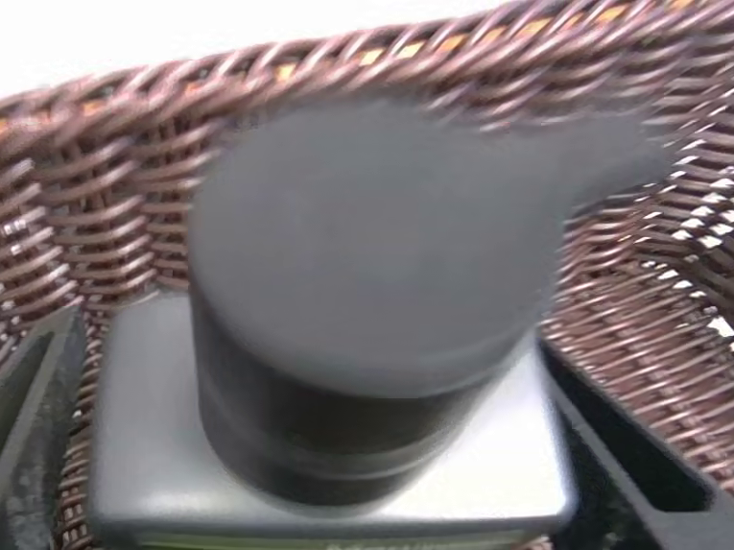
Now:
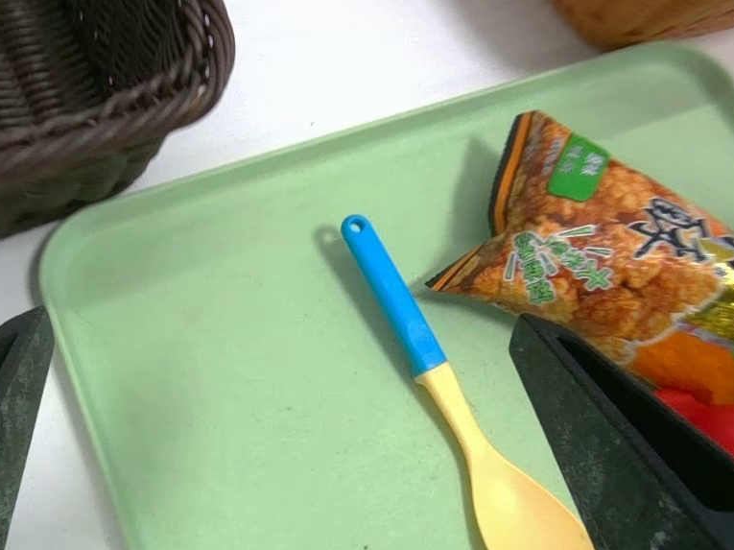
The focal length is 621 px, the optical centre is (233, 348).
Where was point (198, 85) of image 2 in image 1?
out of view
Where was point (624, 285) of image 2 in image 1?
out of view
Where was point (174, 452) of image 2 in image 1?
out of view
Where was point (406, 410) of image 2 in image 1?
out of view
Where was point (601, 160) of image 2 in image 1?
out of view
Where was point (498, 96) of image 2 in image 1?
out of view
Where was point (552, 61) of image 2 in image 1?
out of view
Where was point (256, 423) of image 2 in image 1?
out of view
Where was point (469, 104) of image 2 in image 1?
out of view
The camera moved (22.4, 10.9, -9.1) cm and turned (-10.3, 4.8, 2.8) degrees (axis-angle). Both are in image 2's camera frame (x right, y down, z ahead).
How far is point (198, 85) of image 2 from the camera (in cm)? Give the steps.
In image 1: out of view, so can't triangulate
Estimated depth ≈ 20.2 cm
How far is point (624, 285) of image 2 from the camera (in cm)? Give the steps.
In image 1: out of view, so can't triangulate
Estimated depth ≈ 24.5 cm
